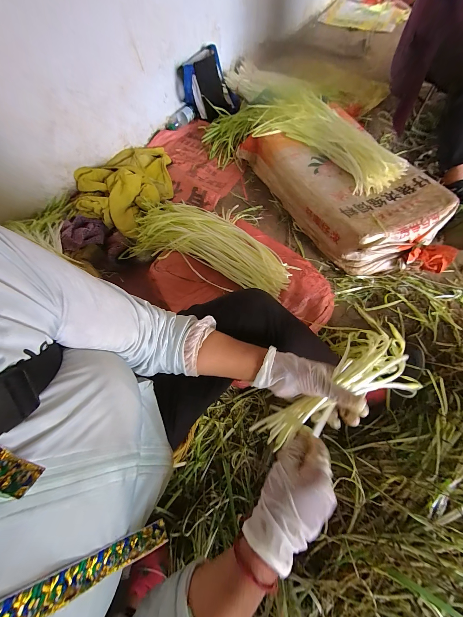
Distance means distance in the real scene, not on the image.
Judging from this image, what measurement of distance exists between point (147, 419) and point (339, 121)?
1.02 m

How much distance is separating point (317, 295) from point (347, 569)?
20.81 inches

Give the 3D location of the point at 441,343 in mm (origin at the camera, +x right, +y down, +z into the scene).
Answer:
(567, 96, 645)

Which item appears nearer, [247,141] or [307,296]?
[307,296]

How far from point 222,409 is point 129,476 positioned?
39.1cm

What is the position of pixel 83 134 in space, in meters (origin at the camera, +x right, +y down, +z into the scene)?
(-0.570, -0.671, 0.920)

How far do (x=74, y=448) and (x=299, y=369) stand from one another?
0.26 m

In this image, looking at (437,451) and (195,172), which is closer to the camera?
(437,451)

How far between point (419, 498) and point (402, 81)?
134.5 centimetres

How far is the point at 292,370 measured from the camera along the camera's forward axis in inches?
13.05

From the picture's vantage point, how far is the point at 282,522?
245 millimetres

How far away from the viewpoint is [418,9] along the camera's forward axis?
77.6 centimetres

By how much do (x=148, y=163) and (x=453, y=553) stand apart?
1406mm

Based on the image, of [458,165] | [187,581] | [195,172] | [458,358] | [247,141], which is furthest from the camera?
[195,172]

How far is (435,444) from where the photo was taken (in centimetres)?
43.2

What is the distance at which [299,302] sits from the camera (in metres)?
0.63

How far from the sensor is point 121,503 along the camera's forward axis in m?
0.22

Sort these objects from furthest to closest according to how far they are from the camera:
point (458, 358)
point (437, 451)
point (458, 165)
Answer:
point (458, 165)
point (458, 358)
point (437, 451)

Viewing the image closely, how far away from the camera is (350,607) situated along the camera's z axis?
0.39 meters

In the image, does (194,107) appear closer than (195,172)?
No

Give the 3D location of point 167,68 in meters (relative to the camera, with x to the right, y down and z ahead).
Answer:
(-0.288, -1.090, 1.082)

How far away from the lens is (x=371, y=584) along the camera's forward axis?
385 mm

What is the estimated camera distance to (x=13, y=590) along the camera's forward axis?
0.471 feet
